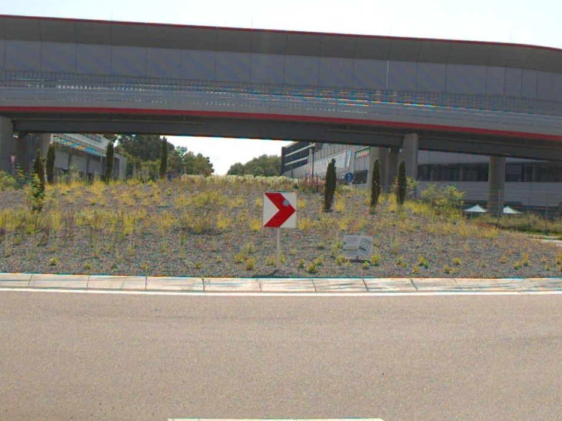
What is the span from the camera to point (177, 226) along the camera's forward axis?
19.3 meters

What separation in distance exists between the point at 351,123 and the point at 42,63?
2406cm

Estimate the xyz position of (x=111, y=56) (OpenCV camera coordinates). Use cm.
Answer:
(-1231, -1068, 6976)

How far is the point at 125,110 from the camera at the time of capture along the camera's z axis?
190ft

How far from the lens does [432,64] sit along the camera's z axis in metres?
71.2

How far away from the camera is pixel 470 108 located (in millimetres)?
71413

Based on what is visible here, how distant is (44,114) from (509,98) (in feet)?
111

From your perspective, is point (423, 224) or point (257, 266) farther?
point (423, 224)

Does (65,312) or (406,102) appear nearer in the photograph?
(65,312)

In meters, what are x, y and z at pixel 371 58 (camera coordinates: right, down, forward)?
(6.59, -10.60, 70.62)

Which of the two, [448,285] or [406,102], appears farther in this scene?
[406,102]

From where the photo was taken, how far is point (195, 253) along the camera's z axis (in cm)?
1606

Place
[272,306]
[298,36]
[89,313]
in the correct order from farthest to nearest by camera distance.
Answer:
[298,36] > [272,306] > [89,313]

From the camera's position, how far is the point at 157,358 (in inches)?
327

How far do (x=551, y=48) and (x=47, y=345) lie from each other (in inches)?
2649

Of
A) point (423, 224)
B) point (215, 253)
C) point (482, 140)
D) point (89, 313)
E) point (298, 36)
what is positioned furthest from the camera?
point (298, 36)

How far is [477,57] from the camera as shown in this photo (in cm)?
7074

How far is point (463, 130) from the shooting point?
5868 centimetres

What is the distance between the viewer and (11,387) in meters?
7.12

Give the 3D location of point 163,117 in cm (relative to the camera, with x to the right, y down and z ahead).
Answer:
(-733, -549, 6004)

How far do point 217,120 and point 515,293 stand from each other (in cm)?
4695

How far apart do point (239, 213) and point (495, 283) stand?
8456 millimetres

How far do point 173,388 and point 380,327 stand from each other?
398cm
